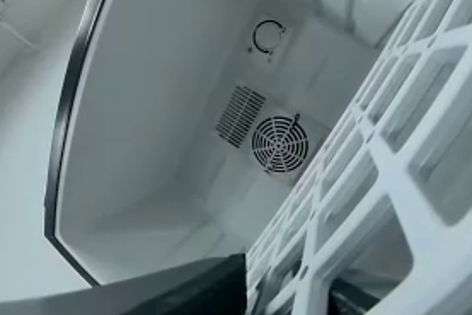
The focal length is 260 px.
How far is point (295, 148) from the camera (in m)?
0.346
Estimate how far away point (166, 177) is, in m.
0.382
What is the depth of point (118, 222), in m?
0.301
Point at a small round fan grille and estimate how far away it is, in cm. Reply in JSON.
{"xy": [278, 142], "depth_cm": 35.1}
